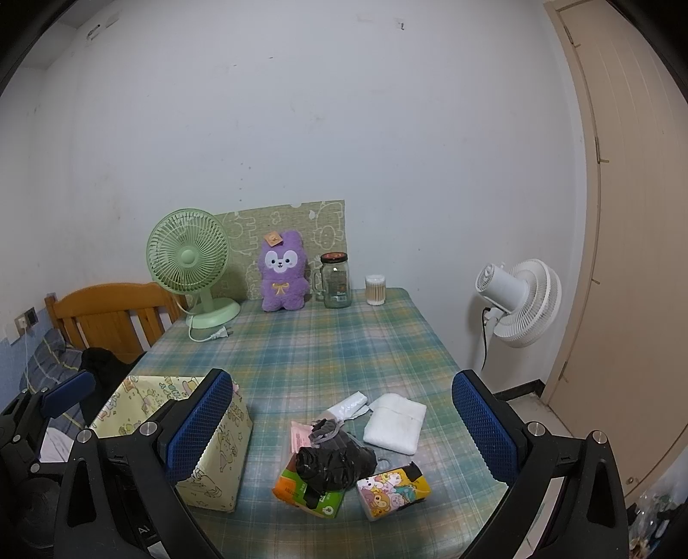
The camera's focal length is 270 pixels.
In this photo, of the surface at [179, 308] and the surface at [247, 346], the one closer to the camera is the surface at [247, 346].
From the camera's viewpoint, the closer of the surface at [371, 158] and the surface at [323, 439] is the surface at [323, 439].
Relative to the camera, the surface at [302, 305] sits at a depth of 74.1 cm.
